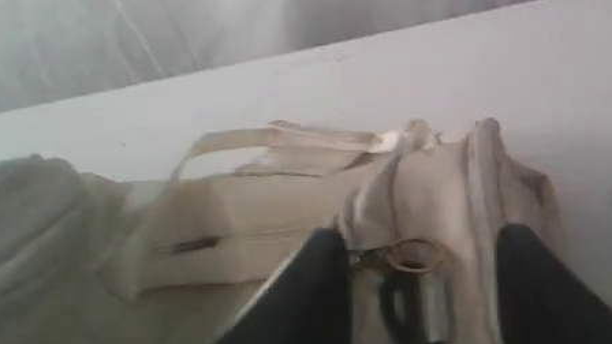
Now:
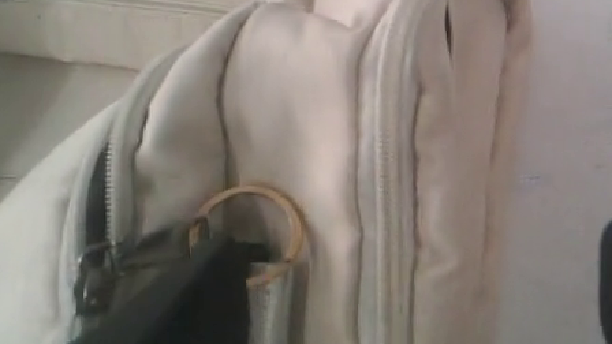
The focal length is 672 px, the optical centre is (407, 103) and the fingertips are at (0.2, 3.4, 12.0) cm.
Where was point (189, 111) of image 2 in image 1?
[376, 200]
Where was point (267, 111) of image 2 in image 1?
[417, 196]
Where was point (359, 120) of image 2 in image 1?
[469, 183]
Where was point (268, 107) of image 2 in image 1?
[417, 194]
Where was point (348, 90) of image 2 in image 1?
[461, 168]
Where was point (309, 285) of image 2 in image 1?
[453, 279]
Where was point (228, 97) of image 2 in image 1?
[395, 195]
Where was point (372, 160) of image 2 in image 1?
[478, 200]
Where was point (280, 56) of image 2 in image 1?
[421, 167]
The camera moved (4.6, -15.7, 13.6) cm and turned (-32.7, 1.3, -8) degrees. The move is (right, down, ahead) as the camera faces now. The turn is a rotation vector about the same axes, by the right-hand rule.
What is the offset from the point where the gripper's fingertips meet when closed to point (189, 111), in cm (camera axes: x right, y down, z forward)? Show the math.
Match in image 1: (376, 200)
Lens distortion: small
With the camera's turn undone = (376, 200) rotated by (32.7, -1.3, 8) degrees = (372, -209)
Parallax in y = -209 - 111 = -320 px
Pixels from centre = -209 - 103 = -312 px
Depth = (focal length × move down - pixels from centre × move ahead) / parallax = (672 × (-15.7) - (-312) × 13.6) / (-320) = (-10550.4 - (-4243.2)) / (-320) = -6307.2 / (-320) = 19.7 cm
Right of the camera = (x - centre x) × depth / focal length = (189 - 407) × 19.7 / 672 = -6.4 cm
Down from the camera = (y - centre y) × depth / focal length = (111 - 103) × 19.7 / 672 = 0.2 cm
Offset = (right, down, depth) - fingertips = (-6.4, 0.2, 19.7) - (0.2, 3.4, 12.0) = (-6.6, -3.2, 7.7) cm
Between the fingers? no
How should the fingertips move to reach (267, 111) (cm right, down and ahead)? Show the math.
Match in image 1: (417, 196)
Lens distortion: small
With the camera's turn undone = (417, 196) rotated by (32.7, -1.3, 8) degrees = (416, -207)
Parallax in y = -207 - 111 = -318 px
Pixels from centre = -207 - 103 = -310 px
Depth = (focal length × move down - pixels from centre × move ahead) / parallax = (672 × (-15.7) - (-310) × 13.6) / (-318) = (-10550.4 - (-4216)) / (-318) = -6334.4 / (-318) = 19.9 cm
Right of the camera = (x - centre x) × depth / focal length = (267 - 407) × 19.9 / 672 = -4.1 cm
Down from the camera = (y - centre y) × depth / focal length = (111 - 103) × 19.9 / 672 = 0.2 cm
Offset = (right, down, depth) - fingertips = (-4.1, 0.2, 19.9) - (0.2, 3.4, 12.0) = (-4.3, -3.2, 7.9) cm
Between the fingers? no
